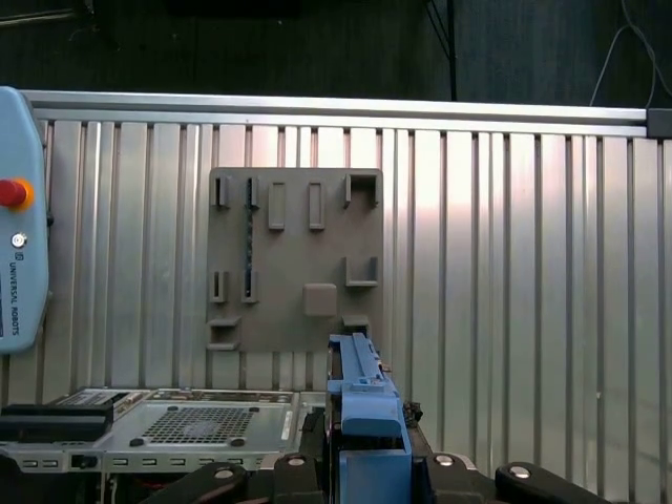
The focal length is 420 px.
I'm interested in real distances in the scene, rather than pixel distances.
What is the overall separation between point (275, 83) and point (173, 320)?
1.042 meters

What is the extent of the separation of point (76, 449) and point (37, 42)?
1.492 m

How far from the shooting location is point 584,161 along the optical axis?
51.8 centimetres

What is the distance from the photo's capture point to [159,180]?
1.625ft

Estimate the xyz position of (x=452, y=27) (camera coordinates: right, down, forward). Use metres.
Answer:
(0.332, -0.657, 1.181)

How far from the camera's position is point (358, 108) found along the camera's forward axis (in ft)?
1.660

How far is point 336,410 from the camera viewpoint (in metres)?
0.136

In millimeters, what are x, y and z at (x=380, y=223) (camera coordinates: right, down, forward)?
(53, -40, 497)

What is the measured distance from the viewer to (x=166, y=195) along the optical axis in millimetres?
495

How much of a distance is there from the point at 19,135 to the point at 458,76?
1.260m

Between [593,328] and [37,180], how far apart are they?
0.672m

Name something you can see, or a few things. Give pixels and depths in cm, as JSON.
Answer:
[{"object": "teach pendant", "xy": [17, 209], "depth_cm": 44.8}]

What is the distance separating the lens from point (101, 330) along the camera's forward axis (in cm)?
48.7

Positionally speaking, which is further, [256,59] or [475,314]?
[256,59]

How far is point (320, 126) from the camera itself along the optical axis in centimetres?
50.6

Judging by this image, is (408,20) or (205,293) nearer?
(205,293)

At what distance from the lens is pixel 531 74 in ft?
4.485

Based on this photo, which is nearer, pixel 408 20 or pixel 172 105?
pixel 172 105
